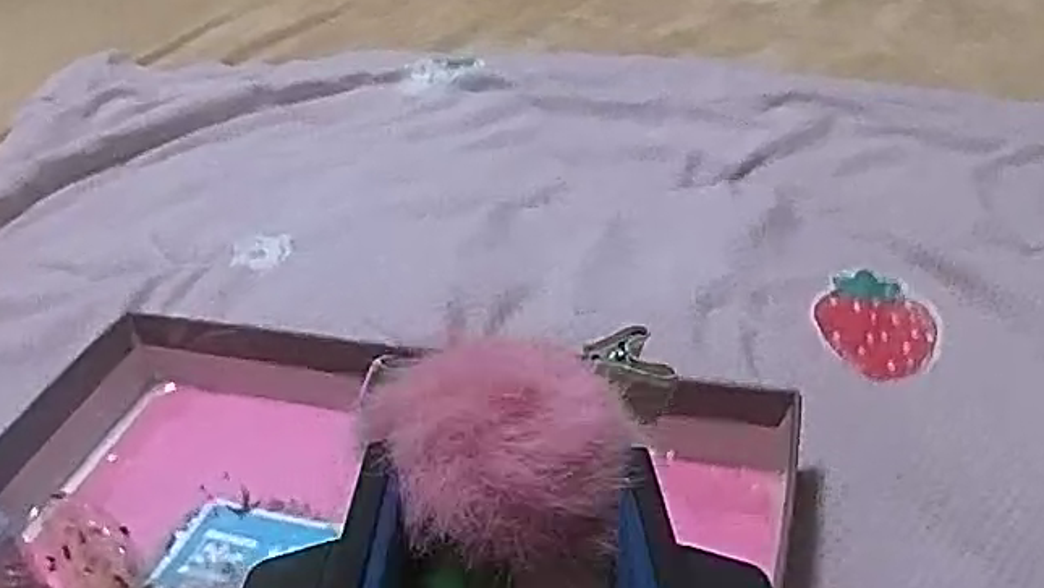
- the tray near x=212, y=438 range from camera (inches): 16.4
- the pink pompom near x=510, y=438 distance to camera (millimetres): 119
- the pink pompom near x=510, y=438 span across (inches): 1.1
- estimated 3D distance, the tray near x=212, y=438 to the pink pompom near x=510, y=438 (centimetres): 32.9
